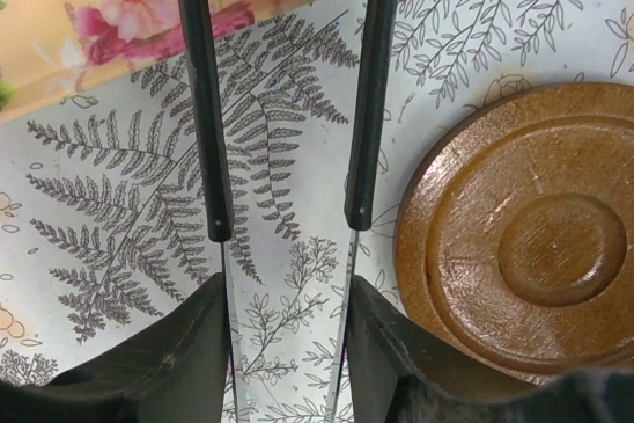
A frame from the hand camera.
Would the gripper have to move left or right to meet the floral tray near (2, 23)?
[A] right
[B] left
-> B
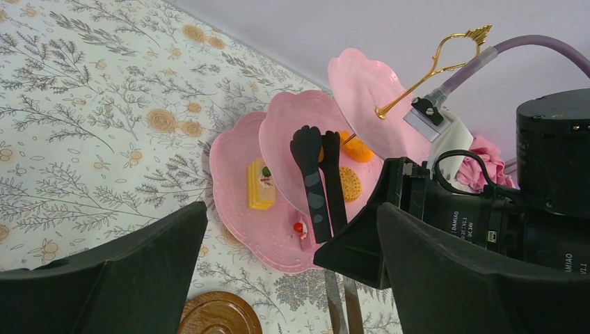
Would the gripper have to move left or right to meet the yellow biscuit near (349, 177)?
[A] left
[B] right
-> B
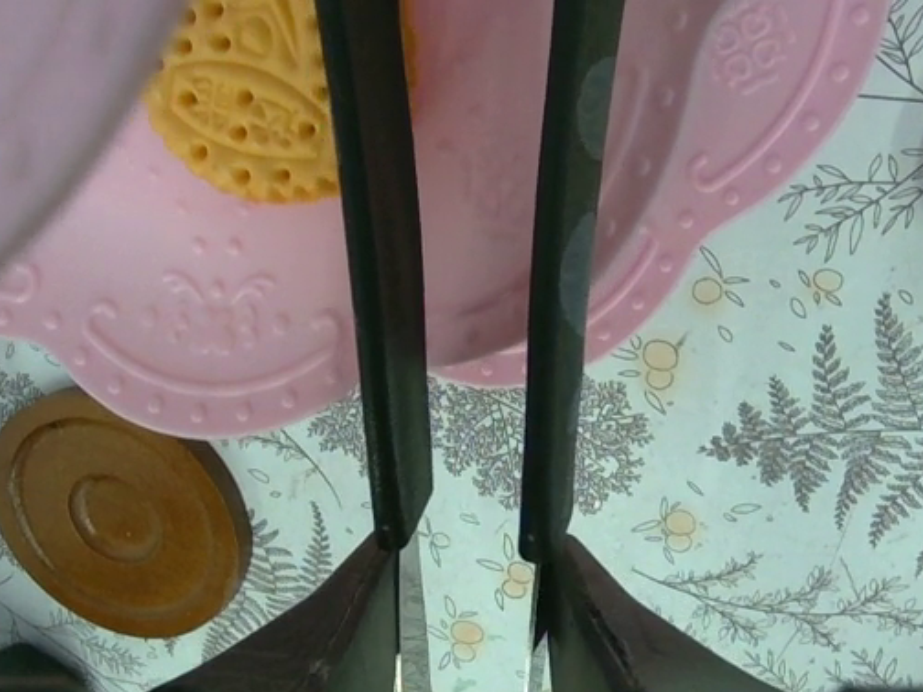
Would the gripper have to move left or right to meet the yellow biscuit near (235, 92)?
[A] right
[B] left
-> B
